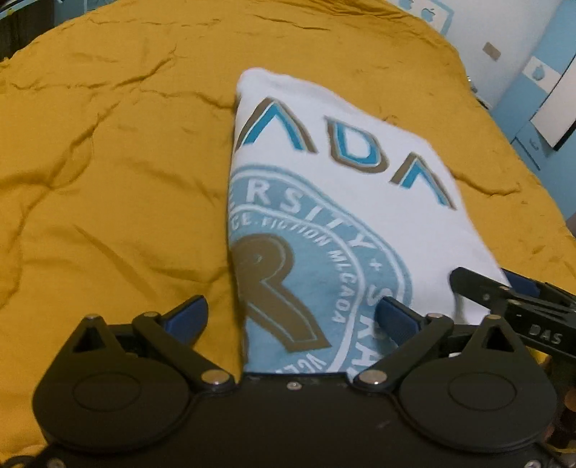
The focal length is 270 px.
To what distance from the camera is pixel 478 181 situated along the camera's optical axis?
1.122 feet

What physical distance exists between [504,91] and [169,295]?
2.62 m

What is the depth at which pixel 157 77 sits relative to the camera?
0.827 ft

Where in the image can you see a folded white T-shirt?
[360,201]

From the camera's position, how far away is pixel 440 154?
0.35 metres

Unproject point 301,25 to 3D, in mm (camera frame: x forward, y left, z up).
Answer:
(659, -23, 669)

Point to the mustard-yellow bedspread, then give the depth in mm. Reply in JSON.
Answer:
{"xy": [107, 179], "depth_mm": 152}

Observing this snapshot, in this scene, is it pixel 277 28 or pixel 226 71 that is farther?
pixel 277 28

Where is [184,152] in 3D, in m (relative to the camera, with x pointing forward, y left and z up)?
(0.193, 0.087, 0.066)

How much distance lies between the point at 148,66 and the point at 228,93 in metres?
0.13

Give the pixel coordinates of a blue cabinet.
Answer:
[540, 107]

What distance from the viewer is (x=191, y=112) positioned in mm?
230

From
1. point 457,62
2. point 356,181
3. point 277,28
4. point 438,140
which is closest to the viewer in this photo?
point 356,181

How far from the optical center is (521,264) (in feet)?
0.82

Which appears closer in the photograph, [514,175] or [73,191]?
[73,191]

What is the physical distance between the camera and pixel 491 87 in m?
1.51

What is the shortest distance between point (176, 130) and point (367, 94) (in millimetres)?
319

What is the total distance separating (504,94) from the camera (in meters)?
1.50

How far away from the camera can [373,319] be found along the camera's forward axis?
0.14 m

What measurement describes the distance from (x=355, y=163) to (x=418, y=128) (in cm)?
25.4
